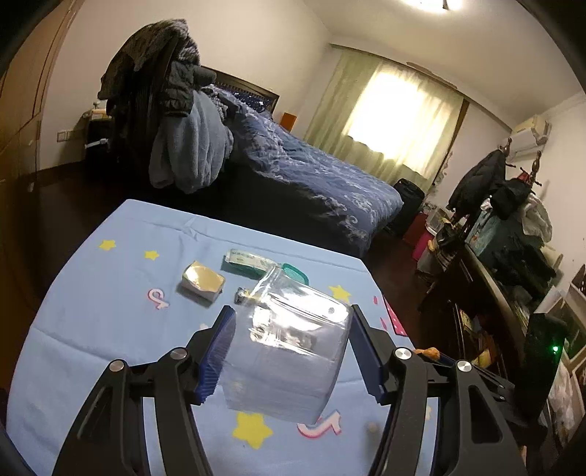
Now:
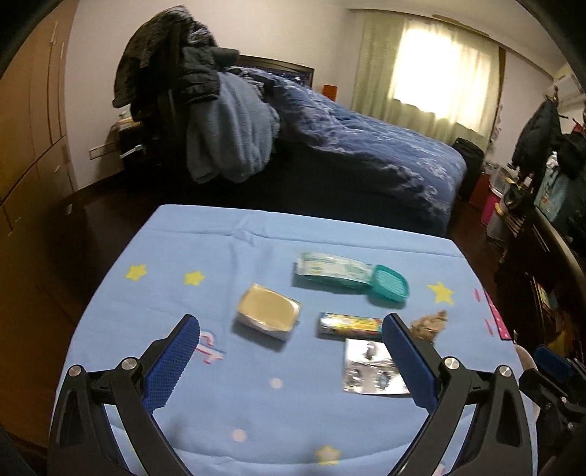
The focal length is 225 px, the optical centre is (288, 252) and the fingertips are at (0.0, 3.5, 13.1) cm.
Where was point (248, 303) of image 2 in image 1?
[189, 272]
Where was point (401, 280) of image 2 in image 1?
[303, 277]
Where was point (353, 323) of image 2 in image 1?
[261, 297]
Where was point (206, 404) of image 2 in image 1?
[153, 335]
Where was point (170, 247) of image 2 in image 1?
[135, 231]
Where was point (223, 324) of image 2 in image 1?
[170, 286]
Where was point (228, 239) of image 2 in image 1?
[178, 233]
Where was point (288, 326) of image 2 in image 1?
[215, 289]
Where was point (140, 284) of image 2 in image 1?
[110, 253]
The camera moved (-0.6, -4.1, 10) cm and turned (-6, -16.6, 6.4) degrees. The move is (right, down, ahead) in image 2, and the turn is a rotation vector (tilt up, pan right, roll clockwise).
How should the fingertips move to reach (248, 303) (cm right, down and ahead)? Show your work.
Same point in image 1: (189, 272)
Lens distortion: small
Without the rotation = (189, 272) rotated by (6, 16.6, -6.4) degrees = (261, 254)
Parallax in y = 254 - 303 = -49 px
Pixels from centre = 254 - 252 = 2 px
Depth = (focal length · move down - pixels from centre · move ahead) / parallax = (225 · (-4.1) - 2 · 10) / (-49) = (-922.5 - 20) / (-49) = -942.5 / (-49) = 19.2 cm
Right of the camera ≈ -3.6 cm
Down from the camera ≈ 4.6 cm
Offset = (right, down, depth) - fingertips = (-3.6, 4.6, 19.2) - (0.0, 3.5, 13.1) = (-3.6, 1.1, 6.1) cm
Between the fingers? no
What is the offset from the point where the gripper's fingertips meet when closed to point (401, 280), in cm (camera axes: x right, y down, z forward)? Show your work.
Same point in image 1: (303, 277)
Lens distortion: too large to triangulate
Depth ≈ 25.9 cm
Right of the camera ≈ 14.3 cm
Down from the camera ≈ 3.6 cm
Offset = (right, down, depth) - fingertips = (14.3, 3.6, 25.9) - (0.0, 3.5, 13.1) = (14.3, 0.1, 12.8) cm
Between the fingers? no
